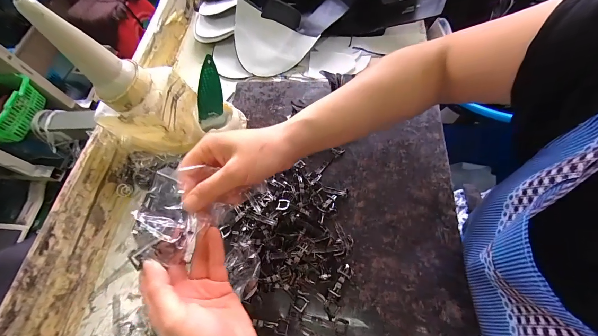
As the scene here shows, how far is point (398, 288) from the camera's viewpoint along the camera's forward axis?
0.322m

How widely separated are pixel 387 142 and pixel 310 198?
15.4 centimetres

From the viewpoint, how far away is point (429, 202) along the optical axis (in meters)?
0.364

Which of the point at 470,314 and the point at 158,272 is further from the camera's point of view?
the point at 470,314

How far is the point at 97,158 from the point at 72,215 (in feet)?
0.300

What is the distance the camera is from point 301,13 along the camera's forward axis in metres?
0.535

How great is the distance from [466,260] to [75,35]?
1.784 feet

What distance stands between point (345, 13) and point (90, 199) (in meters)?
0.555

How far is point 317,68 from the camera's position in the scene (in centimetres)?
51.5

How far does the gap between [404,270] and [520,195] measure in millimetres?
153

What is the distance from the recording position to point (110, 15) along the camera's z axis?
127.6 centimetres

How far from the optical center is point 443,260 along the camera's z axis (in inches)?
12.92

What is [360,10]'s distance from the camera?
519 millimetres

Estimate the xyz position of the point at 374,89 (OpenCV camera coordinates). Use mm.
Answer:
(84, -89, 294)

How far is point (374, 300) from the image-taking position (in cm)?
31.9

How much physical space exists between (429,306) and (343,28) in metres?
0.498

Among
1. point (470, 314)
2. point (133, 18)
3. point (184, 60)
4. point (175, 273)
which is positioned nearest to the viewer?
point (175, 273)

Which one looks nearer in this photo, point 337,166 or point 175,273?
point 175,273

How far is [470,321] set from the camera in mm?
298

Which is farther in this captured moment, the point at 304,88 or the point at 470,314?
the point at 304,88

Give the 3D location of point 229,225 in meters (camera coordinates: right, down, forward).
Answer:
(-0.100, 0.083, 0.375)

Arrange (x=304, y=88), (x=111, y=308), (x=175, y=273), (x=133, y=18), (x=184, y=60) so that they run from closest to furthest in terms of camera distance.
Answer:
(x=175, y=273) → (x=111, y=308) → (x=304, y=88) → (x=184, y=60) → (x=133, y=18)

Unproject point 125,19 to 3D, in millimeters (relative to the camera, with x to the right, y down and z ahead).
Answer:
(-894, -763, 1349)
